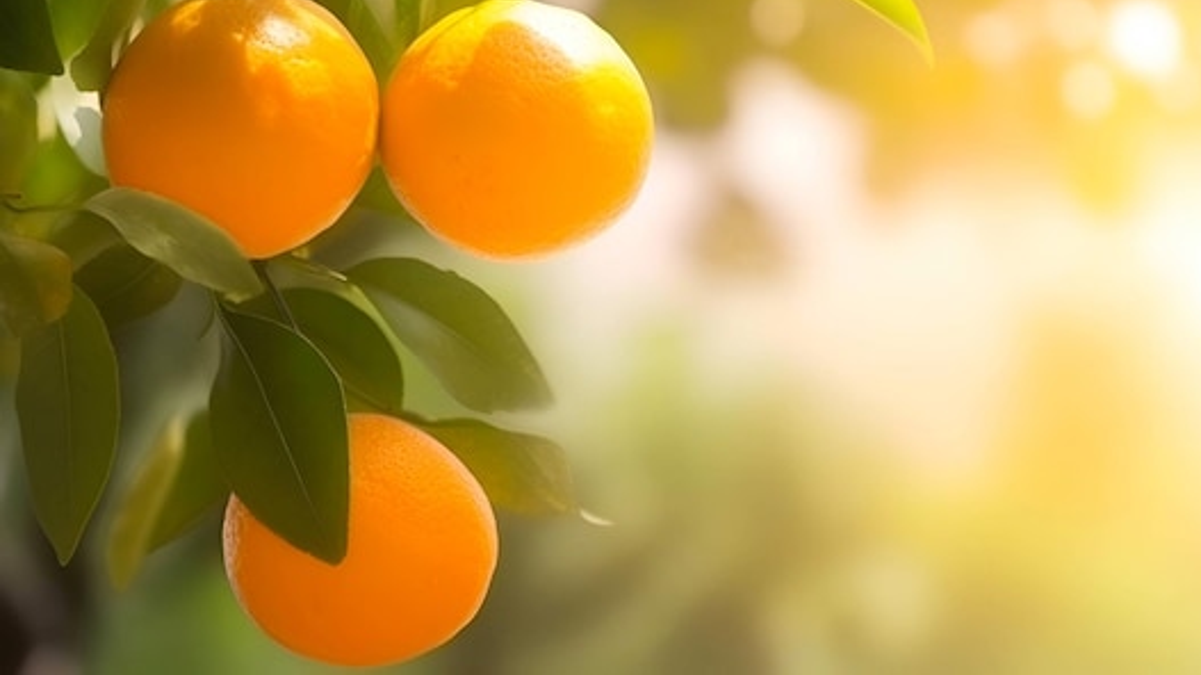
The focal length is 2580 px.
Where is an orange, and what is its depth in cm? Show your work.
Position in the image: (244, 115)
Edge pixels: (115, 69), (372, 160)
Size in pixels = √((372 − 115)² + (160 − 69)²) = 273 px
True size ≈ 7.0 cm
Depth = focal length × true size ÷ size in pixels = 2580 × 7.0 ÷ 273 = 66.2 cm
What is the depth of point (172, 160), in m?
0.659
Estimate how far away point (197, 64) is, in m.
0.662
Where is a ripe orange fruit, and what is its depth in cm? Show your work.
Position in the image: (381, 562)
Edge pixels: (258, 623), (484, 491)
Size in pixels = √((484 − 258)² + (623 − 491)²) = 262 px
True size ≈ 7.2 cm
Depth = focal length × true size ÷ size in pixels = 2580 × 7.2 ÷ 262 = 70.9 cm
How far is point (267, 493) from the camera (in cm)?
68.1
